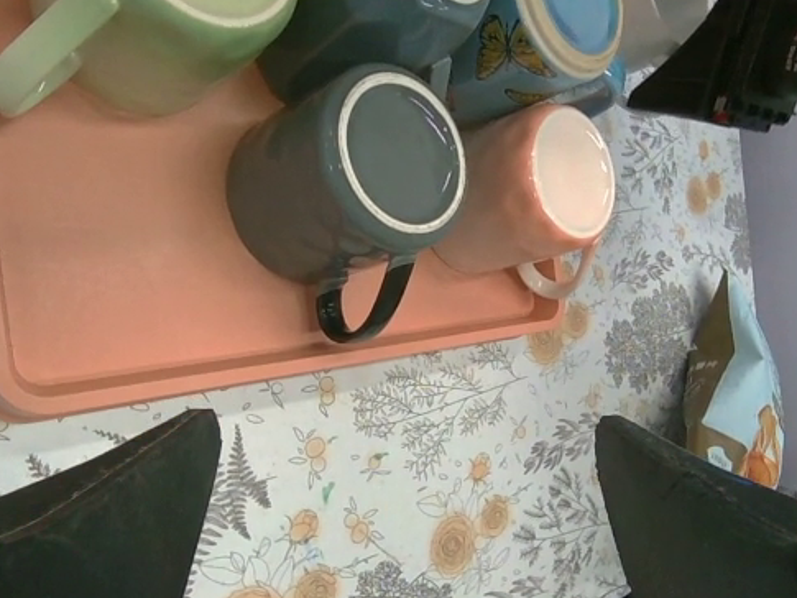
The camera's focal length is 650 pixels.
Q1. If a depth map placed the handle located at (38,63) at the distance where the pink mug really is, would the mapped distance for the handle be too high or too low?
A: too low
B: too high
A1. B

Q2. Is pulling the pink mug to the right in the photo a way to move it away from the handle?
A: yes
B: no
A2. A

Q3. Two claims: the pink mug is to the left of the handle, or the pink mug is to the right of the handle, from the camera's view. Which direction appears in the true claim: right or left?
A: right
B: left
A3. A

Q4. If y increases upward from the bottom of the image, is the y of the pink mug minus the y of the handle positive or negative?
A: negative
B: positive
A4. A

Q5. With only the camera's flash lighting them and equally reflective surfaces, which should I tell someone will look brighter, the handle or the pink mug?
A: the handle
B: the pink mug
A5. A

